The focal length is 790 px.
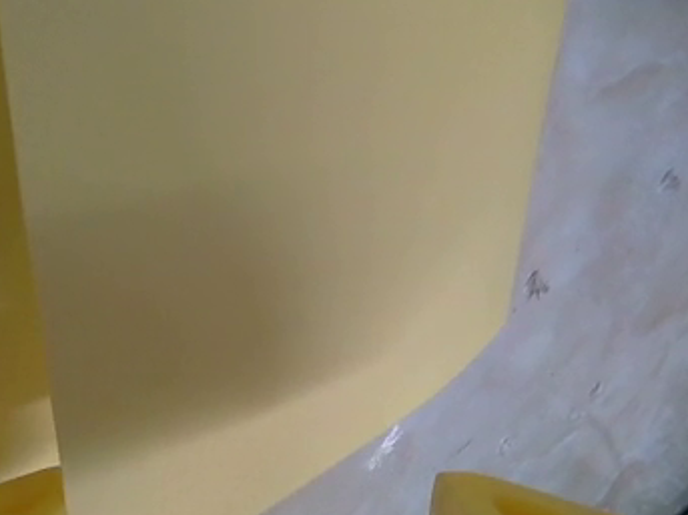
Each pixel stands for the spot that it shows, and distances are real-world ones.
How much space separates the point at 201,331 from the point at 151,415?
0.55 inches

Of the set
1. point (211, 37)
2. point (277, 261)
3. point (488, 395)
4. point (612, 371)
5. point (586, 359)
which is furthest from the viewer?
point (612, 371)

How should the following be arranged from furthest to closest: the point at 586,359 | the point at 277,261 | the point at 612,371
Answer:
the point at 612,371 > the point at 586,359 > the point at 277,261

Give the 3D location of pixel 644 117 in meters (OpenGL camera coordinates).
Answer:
(0.065, 0.031, -0.177)

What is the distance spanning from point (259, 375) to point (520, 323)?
0.08m

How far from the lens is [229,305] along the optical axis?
11.0 centimetres

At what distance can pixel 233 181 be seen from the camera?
0.10 meters

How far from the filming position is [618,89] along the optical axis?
0.531 ft

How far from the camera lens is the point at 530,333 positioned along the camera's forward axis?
19.0 centimetres

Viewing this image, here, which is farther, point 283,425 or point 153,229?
point 283,425

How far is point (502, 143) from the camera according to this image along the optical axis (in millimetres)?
140

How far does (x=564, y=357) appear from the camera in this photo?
21.3 cm

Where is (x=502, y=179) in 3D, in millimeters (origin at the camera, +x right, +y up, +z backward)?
(28, 14, -147)

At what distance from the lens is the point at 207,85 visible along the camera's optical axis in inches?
3.52

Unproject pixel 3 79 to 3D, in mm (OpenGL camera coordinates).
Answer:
(-33, 17, -72)

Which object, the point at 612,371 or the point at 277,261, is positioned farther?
the point at 612,371

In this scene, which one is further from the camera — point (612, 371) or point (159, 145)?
point (612, 371)

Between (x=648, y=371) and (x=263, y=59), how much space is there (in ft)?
0.72

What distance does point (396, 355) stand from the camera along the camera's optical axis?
15.0 centimetres

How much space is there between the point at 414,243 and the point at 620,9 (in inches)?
2.32

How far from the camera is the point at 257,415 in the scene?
0.420 feet

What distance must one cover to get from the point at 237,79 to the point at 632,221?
0.449ft

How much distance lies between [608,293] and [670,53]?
0.07 m
